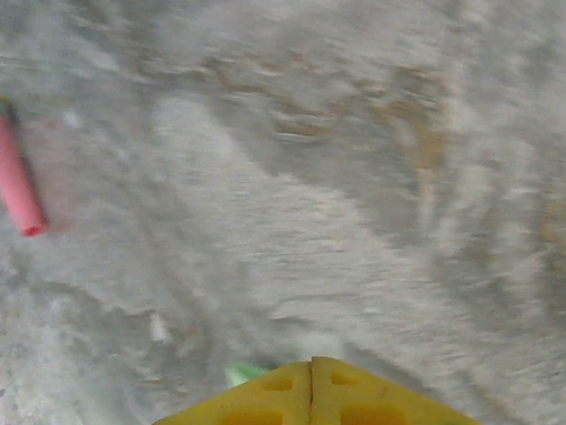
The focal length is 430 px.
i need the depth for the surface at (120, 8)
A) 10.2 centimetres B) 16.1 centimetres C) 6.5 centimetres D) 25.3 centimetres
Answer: D
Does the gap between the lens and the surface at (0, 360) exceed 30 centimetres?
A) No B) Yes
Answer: B
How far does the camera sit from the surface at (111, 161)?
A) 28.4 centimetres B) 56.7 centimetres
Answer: A
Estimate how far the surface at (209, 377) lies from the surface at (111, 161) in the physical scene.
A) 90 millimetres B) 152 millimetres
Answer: B
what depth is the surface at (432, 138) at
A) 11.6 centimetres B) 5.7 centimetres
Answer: A
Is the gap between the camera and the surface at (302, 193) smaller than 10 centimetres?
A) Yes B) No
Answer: B
